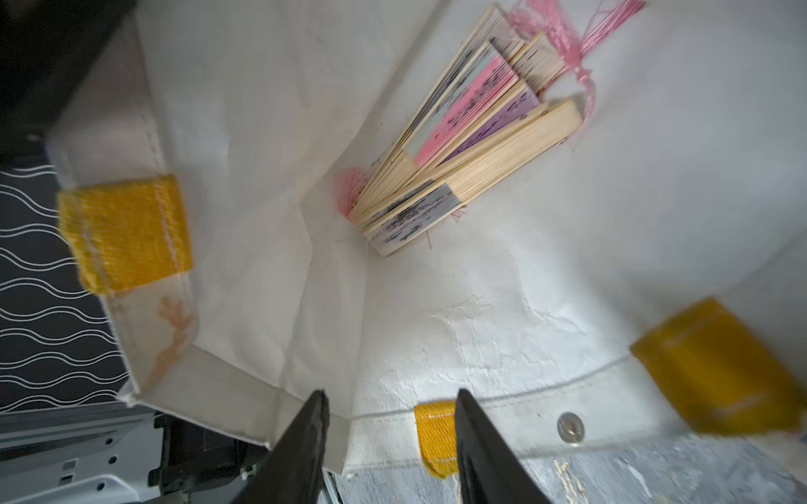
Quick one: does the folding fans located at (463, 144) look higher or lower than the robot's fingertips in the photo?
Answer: The folding fans located at (463, 144) is higher in the photo.
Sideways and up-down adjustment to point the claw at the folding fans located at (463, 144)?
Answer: 57 mm right and 54 mm up to line up with the folding fans located at (463, 144).
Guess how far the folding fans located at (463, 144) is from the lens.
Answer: The camera is 241 mm from the folding fans located at (463, 144).
